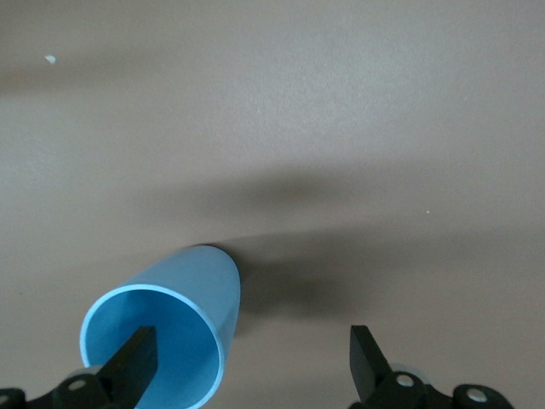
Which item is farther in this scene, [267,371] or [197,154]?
[267,371]

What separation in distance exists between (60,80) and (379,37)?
0.239 m

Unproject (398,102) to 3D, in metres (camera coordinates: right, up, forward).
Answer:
(0.089, 0.076, 0.235)

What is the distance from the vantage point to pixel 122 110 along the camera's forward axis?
25.2 centimetres

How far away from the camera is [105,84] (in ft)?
0.818

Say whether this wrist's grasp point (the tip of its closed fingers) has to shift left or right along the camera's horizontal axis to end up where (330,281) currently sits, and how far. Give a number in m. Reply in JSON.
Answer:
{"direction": "right", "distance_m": 0.055}

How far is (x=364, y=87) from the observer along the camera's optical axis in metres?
0.235

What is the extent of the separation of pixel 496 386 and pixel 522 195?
161 mm

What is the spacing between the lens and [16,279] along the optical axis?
29.1cm

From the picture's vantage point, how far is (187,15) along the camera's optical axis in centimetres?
23.5

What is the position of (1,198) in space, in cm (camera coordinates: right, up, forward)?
(-23.1, 0.8, 27.6)

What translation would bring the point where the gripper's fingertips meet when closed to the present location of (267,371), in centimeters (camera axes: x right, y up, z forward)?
(0.4, -8.2, 12.4)

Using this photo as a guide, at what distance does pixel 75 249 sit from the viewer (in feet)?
0.919

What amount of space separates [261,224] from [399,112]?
0.132m

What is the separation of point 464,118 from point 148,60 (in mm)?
234

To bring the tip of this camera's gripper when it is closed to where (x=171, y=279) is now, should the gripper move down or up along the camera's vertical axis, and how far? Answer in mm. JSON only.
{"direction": "up", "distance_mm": 23}

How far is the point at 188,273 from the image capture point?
0.195 m

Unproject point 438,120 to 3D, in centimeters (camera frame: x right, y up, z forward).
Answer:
(11.8, 6.3, 23.6)

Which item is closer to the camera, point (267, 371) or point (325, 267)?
point (325, 267)

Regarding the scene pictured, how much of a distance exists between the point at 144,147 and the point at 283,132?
0.109 meters

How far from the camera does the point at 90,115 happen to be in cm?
25.5

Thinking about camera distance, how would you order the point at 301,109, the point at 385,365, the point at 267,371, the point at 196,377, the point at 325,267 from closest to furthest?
1. the point at 385,365
2. the point at 196,377
3. the point at 301,109
4. the point at 325,267
5. the point at 267,371

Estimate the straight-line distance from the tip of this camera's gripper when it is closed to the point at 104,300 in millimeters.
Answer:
83

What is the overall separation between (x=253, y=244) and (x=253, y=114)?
0.101 meters

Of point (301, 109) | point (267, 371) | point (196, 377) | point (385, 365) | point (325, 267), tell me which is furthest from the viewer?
point (267, 371)

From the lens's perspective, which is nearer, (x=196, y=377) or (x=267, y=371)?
(x=196, y=377)

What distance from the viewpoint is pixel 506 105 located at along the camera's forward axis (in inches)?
9.05
